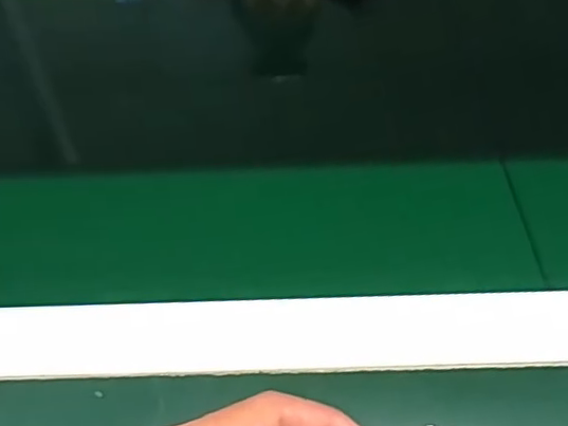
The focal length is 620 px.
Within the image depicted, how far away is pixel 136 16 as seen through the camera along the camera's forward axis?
63.1 cm

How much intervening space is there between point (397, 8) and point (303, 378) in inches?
27.72

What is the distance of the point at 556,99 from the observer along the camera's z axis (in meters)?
1.00

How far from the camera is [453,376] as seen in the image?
0.33 metres

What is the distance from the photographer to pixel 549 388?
1.086 feet

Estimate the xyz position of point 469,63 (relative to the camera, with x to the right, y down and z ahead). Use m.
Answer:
(0.270, -0.220, 0.932)

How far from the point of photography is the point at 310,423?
257 mm

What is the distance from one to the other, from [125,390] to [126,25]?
1.421 feet

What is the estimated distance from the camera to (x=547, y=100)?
1.00 metres

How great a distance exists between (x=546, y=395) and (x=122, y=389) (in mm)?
215

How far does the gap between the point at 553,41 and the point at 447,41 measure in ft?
0.60

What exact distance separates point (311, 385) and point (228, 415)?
0.09 metres

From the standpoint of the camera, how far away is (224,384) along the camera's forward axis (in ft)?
1.05

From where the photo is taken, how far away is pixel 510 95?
976 mm

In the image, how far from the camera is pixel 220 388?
31.9cm

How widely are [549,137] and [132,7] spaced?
0.70 m

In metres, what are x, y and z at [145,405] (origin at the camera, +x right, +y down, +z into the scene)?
(-0.071, 0.097, 0.314)

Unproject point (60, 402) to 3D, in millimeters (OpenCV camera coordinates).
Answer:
(-114, 96, 312)
